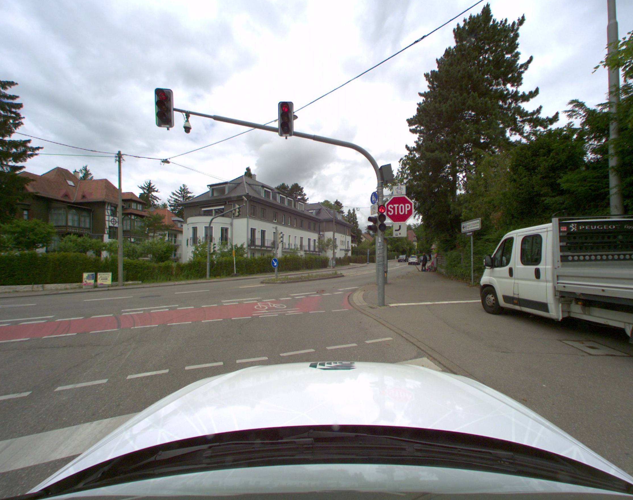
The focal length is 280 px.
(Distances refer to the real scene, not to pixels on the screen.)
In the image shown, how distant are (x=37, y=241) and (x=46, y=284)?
9.99 m

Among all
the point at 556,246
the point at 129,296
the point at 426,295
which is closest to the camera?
the point at 556,246

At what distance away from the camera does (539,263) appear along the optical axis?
17.5 ft

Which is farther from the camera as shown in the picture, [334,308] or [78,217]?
[78,217]

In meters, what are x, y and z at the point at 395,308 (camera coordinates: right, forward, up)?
(2.41, 8.25, -1.75)

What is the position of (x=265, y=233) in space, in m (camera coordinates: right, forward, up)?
(-7.23, 39.81, 2.31)

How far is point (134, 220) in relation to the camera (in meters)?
46.7

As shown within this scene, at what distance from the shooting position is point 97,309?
30.3 ft

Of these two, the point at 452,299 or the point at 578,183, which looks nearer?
the point at 578,183

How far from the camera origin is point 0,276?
63.1ft

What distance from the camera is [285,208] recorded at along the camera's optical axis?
4354cm

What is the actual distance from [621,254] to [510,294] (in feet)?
6.59

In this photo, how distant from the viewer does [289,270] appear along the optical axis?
110 ft

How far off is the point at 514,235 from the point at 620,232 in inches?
76.4

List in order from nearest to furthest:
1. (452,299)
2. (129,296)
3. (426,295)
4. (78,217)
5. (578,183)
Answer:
(578,183), (452,299), (426,295), (129,296), (78,217)

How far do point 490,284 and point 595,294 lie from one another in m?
3.30

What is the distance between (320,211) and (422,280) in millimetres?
48354

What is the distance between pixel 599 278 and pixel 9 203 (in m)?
44.4

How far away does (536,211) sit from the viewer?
30.2ft

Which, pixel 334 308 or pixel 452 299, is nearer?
pixel 334 308

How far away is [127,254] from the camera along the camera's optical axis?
34567 mm

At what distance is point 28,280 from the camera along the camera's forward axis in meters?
19.8

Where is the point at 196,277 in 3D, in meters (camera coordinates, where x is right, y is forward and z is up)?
(-10.83, 25.57, -2.49)
